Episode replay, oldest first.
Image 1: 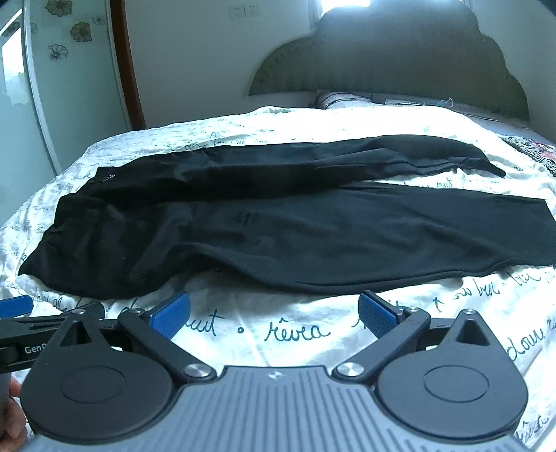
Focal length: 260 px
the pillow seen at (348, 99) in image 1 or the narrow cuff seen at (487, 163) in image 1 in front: the narrow cuff
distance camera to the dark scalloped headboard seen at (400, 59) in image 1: 112 cm
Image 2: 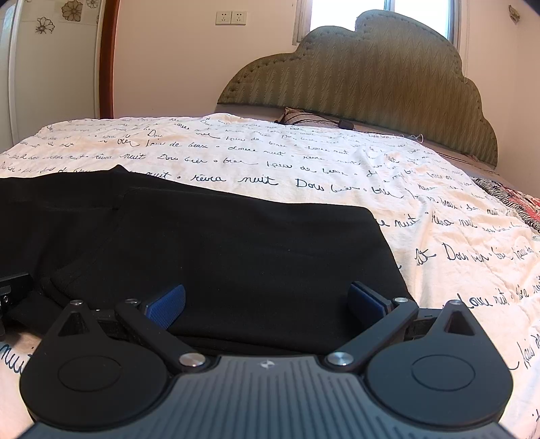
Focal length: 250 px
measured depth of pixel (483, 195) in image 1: 32 cm
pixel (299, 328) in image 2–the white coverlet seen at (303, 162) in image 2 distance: 32 cm
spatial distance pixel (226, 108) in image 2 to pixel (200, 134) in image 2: 104 cm
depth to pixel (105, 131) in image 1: 118 cm
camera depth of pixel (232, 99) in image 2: 131 cm
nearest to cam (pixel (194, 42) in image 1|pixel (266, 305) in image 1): pixel (266, 305) in image 1
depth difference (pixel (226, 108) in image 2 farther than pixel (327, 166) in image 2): 96 cm
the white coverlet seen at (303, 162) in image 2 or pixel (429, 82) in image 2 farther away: pixel (429, 82) in image 2
